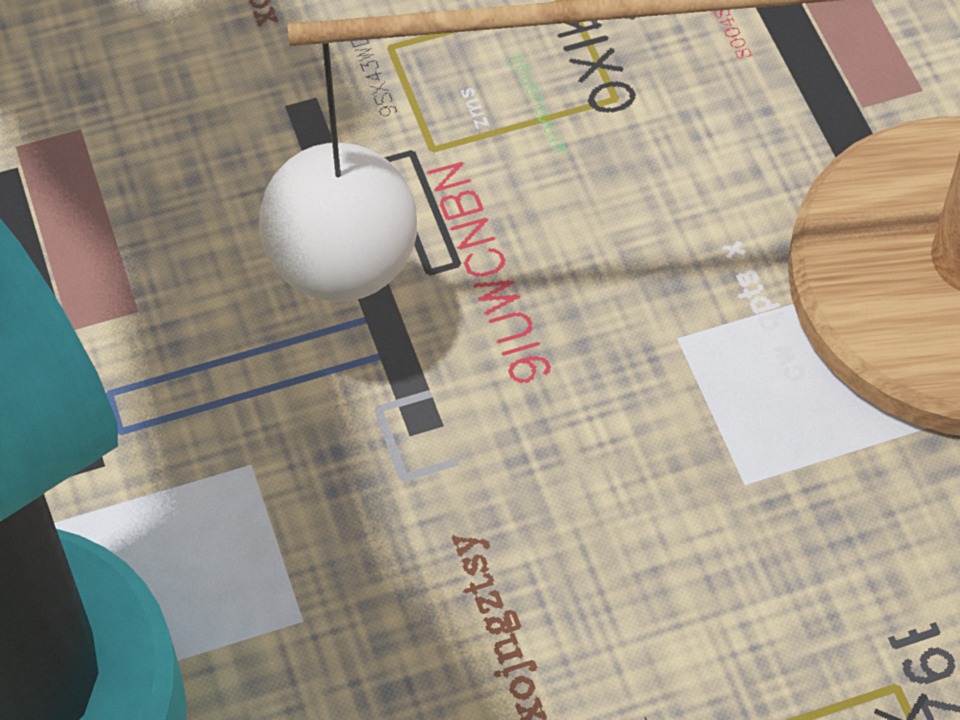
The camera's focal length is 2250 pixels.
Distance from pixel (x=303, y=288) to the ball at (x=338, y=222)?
2.3 centimetres.
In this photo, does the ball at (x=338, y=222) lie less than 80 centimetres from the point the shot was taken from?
Yes.
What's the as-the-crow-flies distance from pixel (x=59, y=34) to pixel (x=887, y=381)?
26.7 centimetres.
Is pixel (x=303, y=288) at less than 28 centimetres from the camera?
No.
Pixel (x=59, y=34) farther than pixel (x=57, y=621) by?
18.9 centimetres.
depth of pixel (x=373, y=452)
59.5 centimetres.
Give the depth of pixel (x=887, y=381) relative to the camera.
59.1 centimetres.
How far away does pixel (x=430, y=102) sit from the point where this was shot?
65.7 centimetres.
